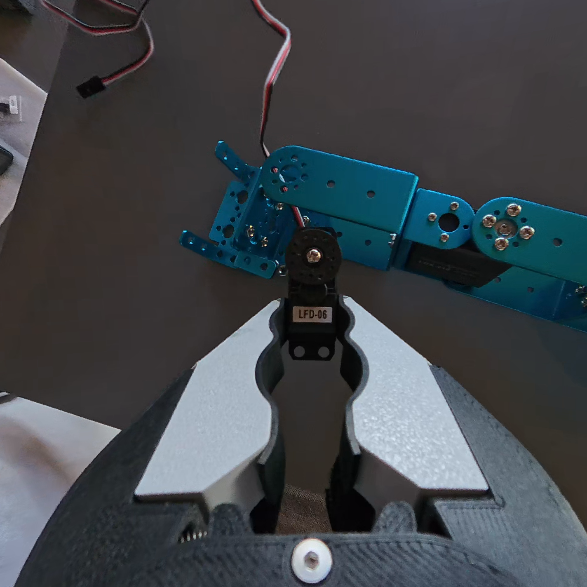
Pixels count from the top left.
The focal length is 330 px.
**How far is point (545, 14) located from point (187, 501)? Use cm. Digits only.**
29.4

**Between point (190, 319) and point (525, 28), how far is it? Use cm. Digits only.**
25.8

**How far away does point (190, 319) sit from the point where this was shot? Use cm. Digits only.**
20.3

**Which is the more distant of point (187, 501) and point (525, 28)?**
point (525, 28)

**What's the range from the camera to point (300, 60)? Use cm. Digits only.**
21.2

